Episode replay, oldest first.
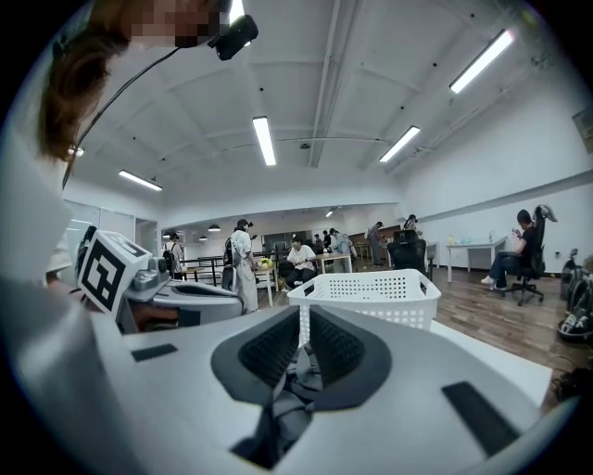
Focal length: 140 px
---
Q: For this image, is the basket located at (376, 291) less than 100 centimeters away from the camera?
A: Yes
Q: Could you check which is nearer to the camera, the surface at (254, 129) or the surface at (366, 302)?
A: The surface at (366, 302)
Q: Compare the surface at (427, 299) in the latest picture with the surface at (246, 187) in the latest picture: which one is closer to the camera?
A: The surface at (427, 299) in the latest picture
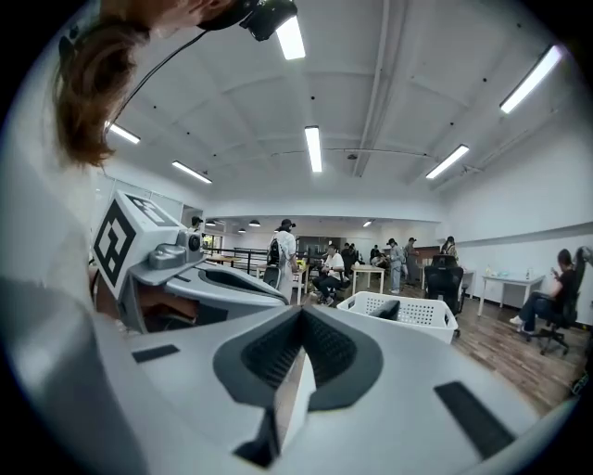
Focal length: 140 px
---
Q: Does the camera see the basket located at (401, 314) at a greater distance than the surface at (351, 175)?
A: No
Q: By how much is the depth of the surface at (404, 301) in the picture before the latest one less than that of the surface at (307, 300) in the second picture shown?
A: 282 centimeters
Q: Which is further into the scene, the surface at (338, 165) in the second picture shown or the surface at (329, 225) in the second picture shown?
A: The surface at (329, 225) in the second picture shown
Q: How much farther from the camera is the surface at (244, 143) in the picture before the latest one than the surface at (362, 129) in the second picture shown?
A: 56 centimeters
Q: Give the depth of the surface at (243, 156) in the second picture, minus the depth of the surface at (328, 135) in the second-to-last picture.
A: 86 centimeters
